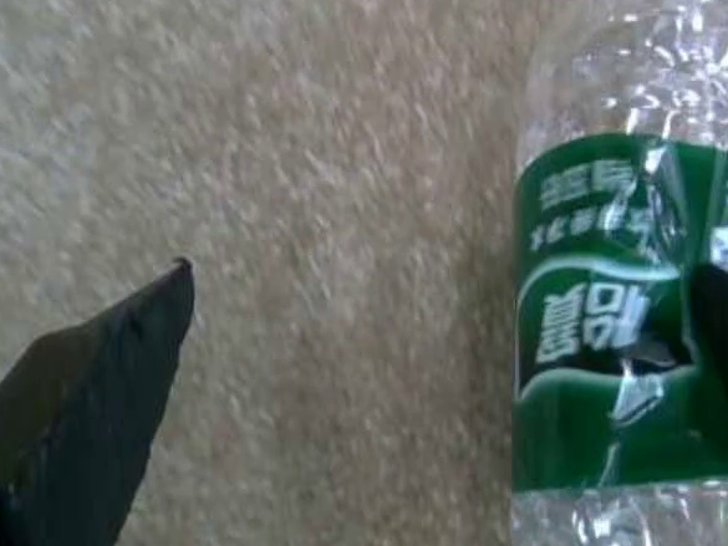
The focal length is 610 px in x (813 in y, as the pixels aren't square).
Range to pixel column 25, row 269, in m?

0.168 m

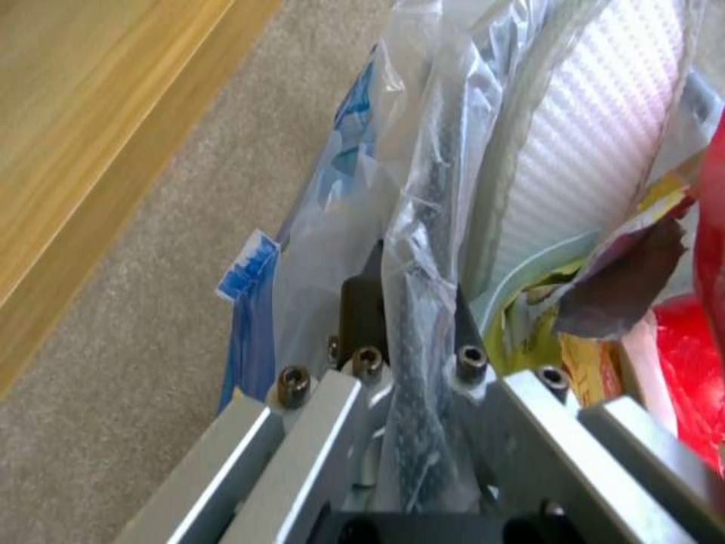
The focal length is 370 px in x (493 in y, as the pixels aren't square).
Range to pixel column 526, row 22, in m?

0.126 m

